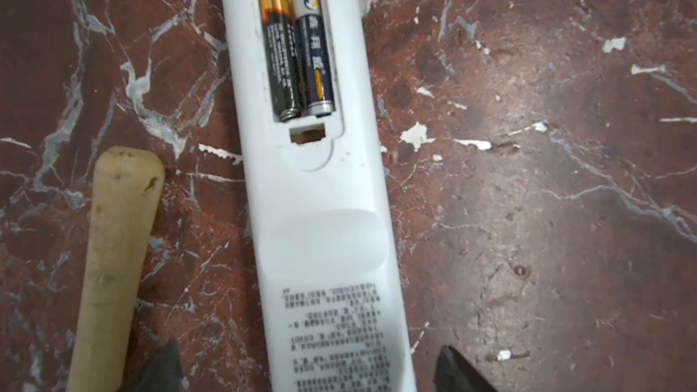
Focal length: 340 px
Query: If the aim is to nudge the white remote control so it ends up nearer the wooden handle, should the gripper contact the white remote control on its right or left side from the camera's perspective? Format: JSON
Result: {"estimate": "right"}
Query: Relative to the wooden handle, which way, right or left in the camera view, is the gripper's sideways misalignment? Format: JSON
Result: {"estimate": "right"}
